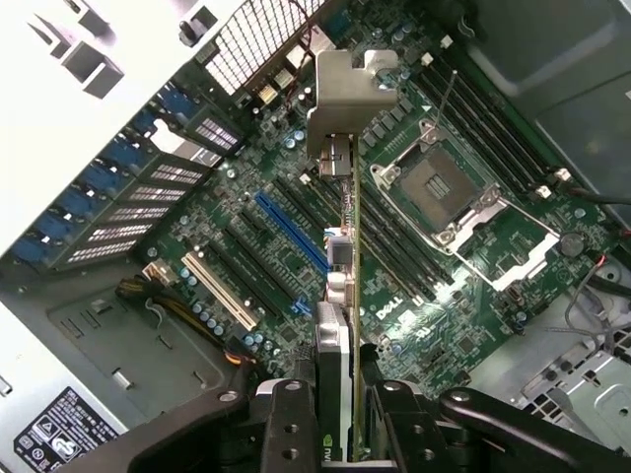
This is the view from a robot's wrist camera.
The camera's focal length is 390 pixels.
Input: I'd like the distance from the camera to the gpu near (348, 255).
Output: Roughly 0.151 m from the viewpoint.
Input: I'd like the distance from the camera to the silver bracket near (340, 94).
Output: Roughly 0.116 m from the viewpoint.
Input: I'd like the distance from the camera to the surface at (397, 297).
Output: Roughly 0.342 m from the viewpoint.
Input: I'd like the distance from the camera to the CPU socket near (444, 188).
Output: Roughly 0.330 m from the viewpoint.
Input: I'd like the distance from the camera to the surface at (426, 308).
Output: Roughly 0.342 m from the viewpoint.
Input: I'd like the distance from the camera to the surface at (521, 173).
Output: Roughly 0.324 m from the viewpoint.
